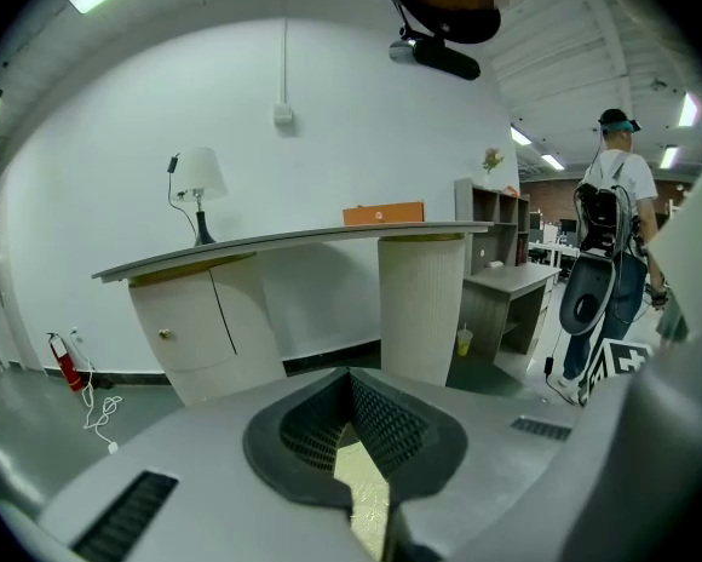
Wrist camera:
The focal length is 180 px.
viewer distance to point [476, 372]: 85.2 cm.
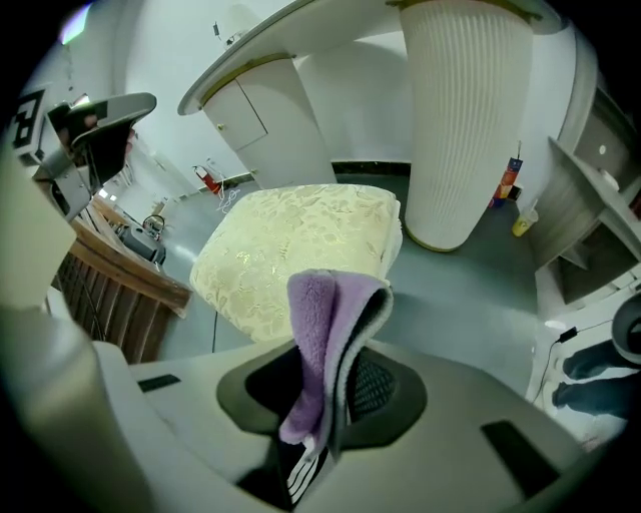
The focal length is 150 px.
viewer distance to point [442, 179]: 32.0 cm.
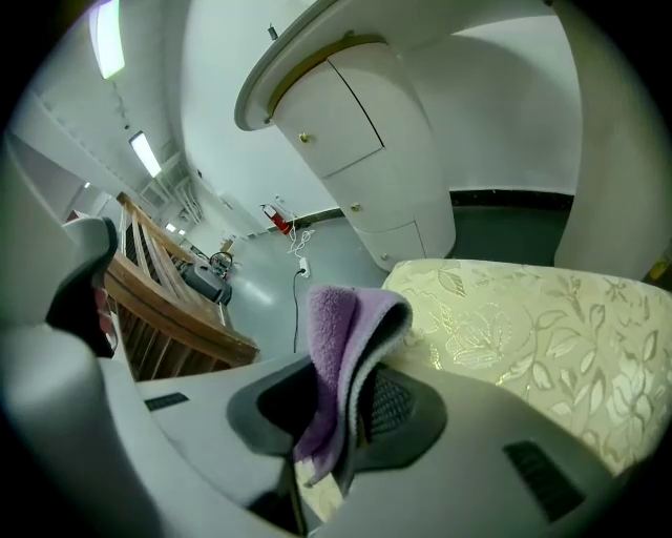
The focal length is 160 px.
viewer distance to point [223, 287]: 188.3 cm.
